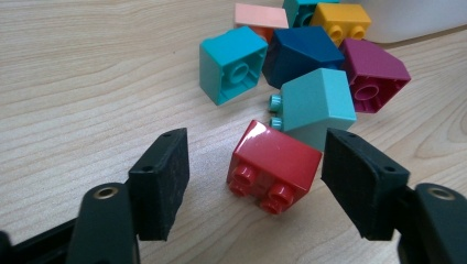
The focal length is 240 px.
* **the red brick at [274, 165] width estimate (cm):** 3
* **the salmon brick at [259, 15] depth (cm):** 14
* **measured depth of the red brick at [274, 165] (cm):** 9
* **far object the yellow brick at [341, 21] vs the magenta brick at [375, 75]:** yellow brick
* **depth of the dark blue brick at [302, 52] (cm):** 13
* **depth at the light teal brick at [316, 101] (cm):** 11
